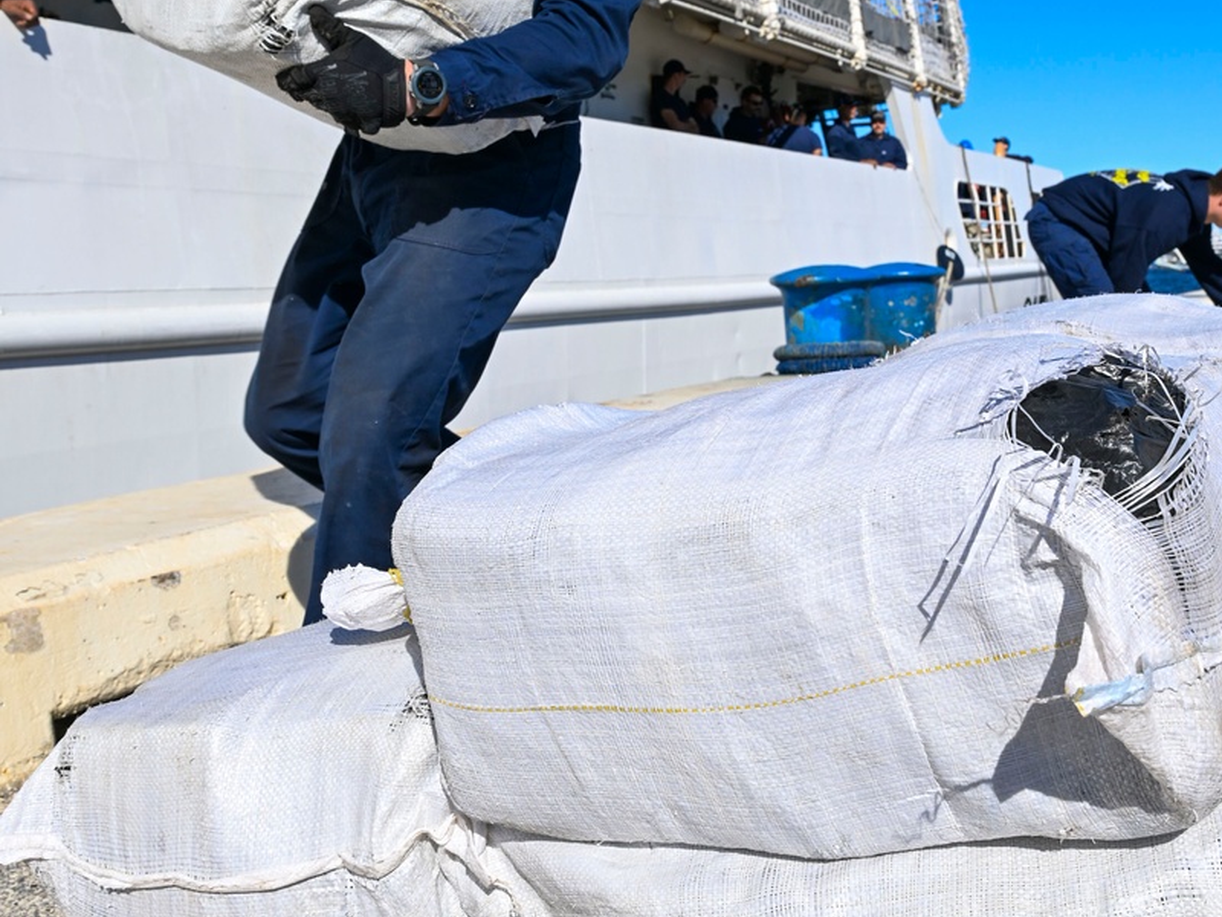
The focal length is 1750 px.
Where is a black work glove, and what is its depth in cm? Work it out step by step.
Location: (349, 78)
Edge pixels: (307, 17), (405, 116)
Apparent size = √((405 - 307)² + (116 - 17)²) = 139 px
Actual size ≈ 15.2 cm
Depth = focal length × actual size / apparent size = 1750 × 15.2 / 139 = 191.4 cm
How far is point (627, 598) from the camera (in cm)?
153.3
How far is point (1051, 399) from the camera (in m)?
1.49
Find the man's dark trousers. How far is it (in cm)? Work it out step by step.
Location: (396, 320)
Edge pixels: (307, 618), (509, 135)
Apparent size = √((509 - 307)² + (618 - 135)²) = 524 px
Actual size ≈ 65.6 cm
Depth = focal length × actual size / apparent size = 1750 × 65.6 / 524 = 219.1 cm
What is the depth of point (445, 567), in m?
1.64
